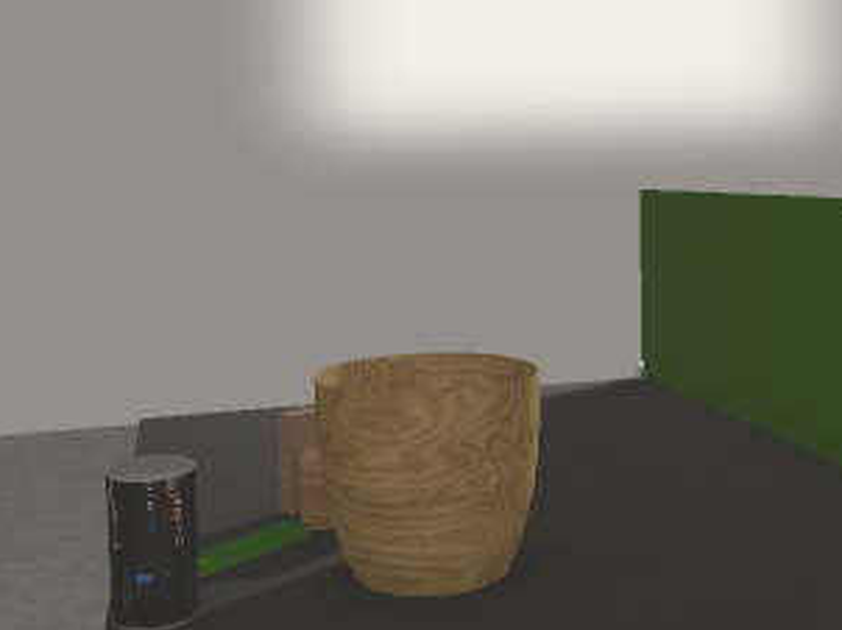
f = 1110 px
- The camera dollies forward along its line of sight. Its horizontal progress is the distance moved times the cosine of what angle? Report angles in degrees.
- 8°.
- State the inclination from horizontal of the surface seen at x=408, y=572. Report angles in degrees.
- 70°.
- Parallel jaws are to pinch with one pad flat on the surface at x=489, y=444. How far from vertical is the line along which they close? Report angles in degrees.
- 87°.
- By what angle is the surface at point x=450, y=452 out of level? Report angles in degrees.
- 87°.
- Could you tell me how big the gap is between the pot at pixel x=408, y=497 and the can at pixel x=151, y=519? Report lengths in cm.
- 10.2 cm.
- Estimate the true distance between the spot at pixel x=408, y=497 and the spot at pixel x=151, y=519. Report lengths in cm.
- 19.3 cm.
